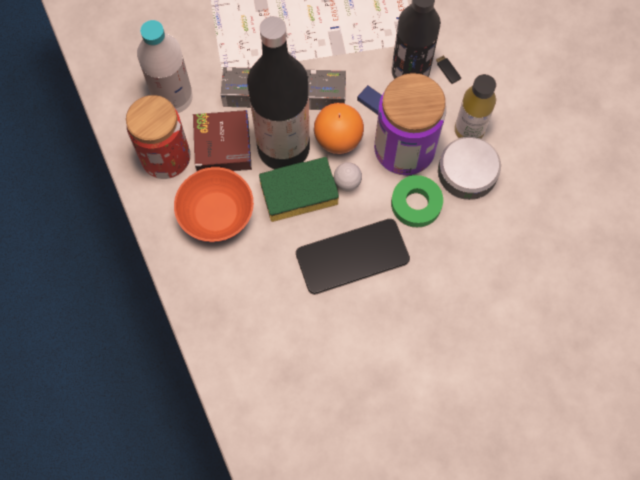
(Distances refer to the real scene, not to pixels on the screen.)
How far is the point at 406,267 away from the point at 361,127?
0.204 meters

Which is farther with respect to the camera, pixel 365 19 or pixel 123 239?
pixel 123 239

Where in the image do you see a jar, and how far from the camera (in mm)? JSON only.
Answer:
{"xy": [158, 137], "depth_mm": 1142}

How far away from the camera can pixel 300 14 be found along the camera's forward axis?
135.0 cm

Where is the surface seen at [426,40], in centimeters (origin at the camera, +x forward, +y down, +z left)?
(119.1, -26.8, -14.3)

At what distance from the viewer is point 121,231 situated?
2128 mm

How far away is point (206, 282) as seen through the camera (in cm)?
120.3

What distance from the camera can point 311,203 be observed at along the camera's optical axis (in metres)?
1.209

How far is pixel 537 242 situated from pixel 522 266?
0.042m

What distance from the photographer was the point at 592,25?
52.85 inches

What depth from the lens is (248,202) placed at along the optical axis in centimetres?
121.9

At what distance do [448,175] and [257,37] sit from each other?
366 millimetres

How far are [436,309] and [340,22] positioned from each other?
18.43 inches

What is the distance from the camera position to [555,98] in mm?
1299

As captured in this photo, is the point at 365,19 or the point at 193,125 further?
the point at 365,19

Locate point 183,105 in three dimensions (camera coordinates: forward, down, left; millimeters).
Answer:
(1281, -195, 197)

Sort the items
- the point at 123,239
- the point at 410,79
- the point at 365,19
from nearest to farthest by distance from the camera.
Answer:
the point at 410,79 → the point at 365,19 → the point at 123,239

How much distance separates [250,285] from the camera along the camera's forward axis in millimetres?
1201
